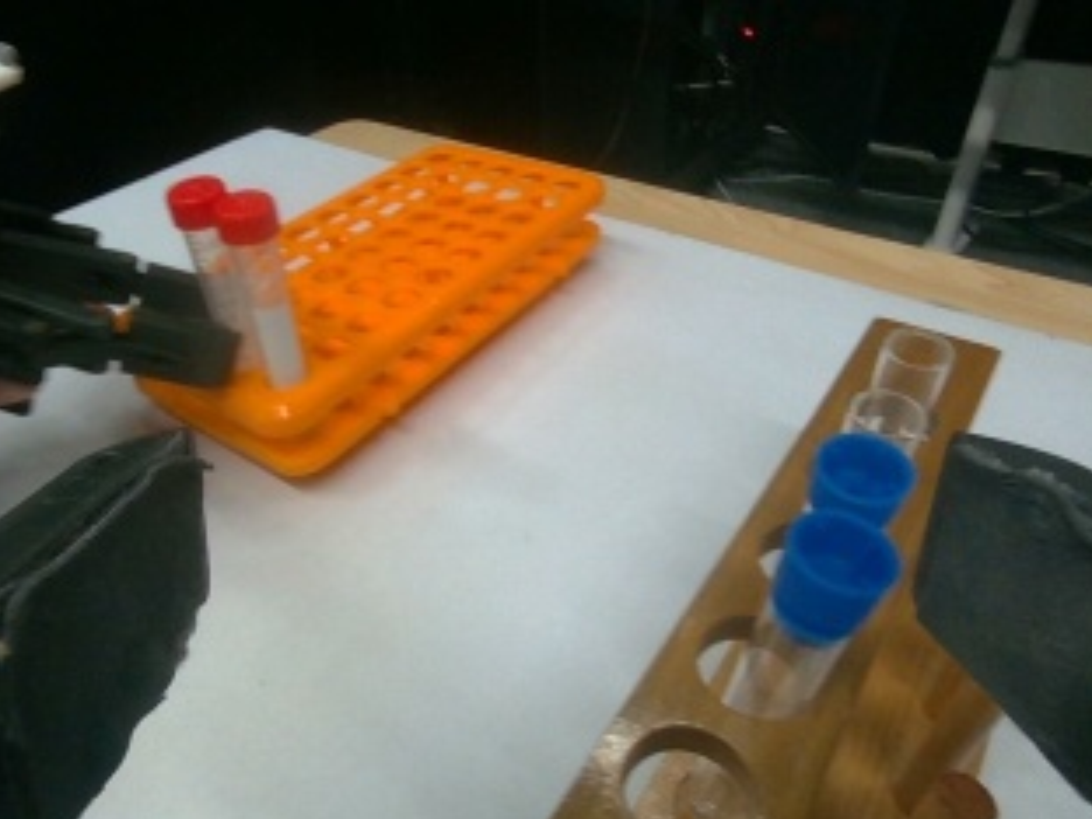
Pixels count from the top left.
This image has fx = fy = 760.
1. Should a centred tool travel away from or towards the left side of the frame to grab the blue cap at (841, 558)?
1) away from 2) towards
1
2. Which way should the blue cap at (841, 558) slide to reach the nearer side edge of the photo, left or right?
1) right 2) left
1
